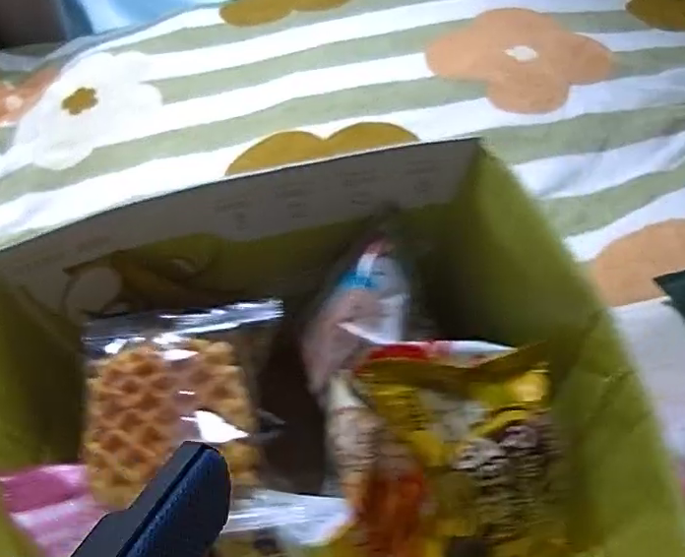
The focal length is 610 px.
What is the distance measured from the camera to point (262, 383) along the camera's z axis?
33.5 cm

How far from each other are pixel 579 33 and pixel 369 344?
0.871m

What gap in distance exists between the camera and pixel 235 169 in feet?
2.694

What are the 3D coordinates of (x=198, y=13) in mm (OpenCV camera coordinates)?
(-311, -519, 1116)

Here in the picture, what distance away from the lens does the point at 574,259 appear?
0.255 m

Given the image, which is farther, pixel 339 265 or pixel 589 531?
pixel 339 265

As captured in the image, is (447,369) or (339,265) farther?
(339,265)

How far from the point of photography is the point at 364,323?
0.305 m

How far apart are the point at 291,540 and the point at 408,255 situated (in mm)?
170

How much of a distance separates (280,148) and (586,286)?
64.7cm

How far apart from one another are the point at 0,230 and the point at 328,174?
71.5 centimetres

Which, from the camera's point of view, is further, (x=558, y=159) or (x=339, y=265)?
(x=558, y=159)

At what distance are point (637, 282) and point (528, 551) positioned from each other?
0.420m

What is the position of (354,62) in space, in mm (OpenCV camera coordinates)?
(9, -348, 943)

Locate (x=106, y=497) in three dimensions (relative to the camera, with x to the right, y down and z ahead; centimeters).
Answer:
(-11.1, 9.6, 24.8)

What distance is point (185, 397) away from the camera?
10.93 inches

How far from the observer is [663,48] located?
880mm

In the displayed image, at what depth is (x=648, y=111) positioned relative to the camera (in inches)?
31.04

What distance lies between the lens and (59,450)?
34.8cm

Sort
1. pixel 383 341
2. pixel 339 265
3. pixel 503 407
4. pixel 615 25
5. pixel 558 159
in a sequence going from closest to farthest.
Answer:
pixel 503 407 → pixel 383 341 → pixel 339 265 → pixel 558 159 → pixel 615 25

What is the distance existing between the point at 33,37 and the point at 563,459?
1531mm

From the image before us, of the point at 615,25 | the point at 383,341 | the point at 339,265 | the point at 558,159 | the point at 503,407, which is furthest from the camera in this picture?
the point at 615,25

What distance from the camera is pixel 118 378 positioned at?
287 millimetres
